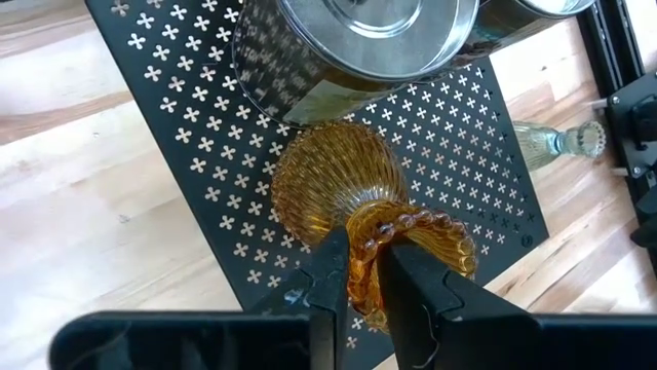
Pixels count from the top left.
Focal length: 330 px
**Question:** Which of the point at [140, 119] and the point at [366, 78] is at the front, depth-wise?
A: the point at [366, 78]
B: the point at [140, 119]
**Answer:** A: the point at [366, 78]

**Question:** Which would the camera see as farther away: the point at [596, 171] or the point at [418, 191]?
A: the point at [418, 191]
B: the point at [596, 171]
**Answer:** B: the point at [596, 171]

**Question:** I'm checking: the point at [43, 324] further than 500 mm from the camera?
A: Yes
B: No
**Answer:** B: No

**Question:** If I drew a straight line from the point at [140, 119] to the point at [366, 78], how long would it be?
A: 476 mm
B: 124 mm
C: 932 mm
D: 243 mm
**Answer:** D: 243 mm

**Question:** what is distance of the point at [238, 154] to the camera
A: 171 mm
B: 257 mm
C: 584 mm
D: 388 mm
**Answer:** A: 171 mm

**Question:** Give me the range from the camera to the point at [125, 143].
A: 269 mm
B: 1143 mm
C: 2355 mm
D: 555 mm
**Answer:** A: 269 mm

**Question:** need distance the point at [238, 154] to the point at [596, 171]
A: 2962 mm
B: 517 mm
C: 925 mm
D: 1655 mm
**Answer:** B: 517 mm

